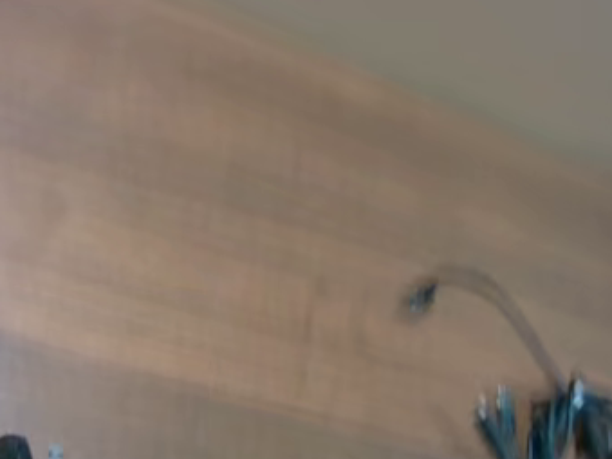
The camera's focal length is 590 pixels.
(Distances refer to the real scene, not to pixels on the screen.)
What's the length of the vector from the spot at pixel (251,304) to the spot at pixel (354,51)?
Close to 33.5 centimetres.

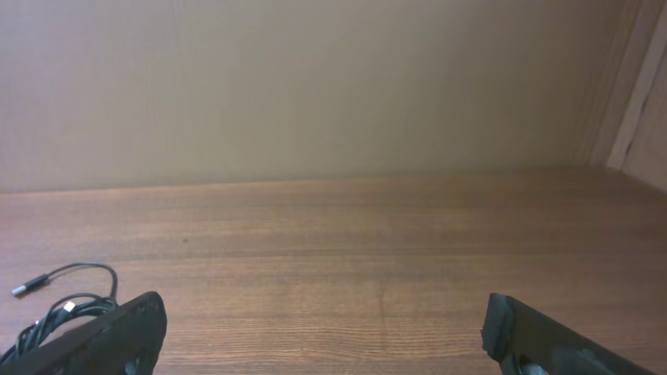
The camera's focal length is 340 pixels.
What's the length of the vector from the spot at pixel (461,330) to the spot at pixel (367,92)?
Close to 40.5 centimetres.

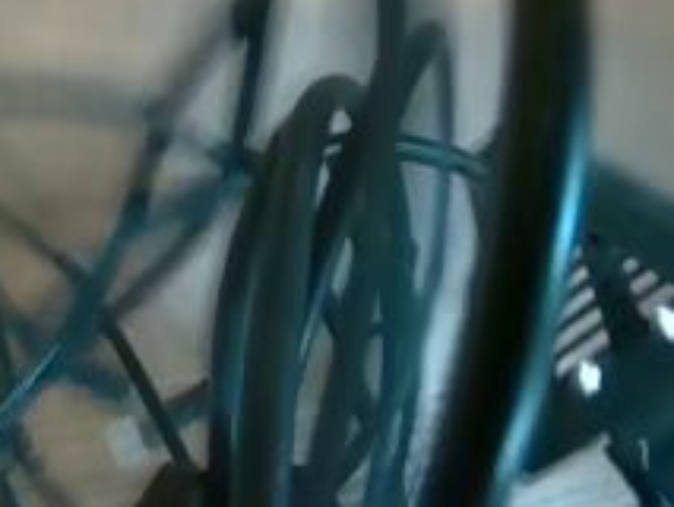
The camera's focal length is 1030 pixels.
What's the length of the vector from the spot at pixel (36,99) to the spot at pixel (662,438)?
Close to 19.5 centimetres.

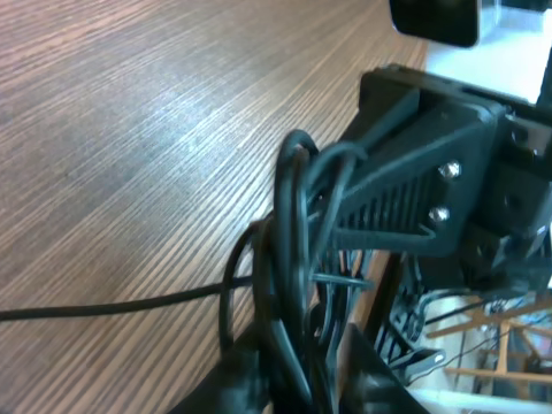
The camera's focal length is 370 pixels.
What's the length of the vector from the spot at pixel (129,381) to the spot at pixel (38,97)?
Close to 17.7 centimetres.

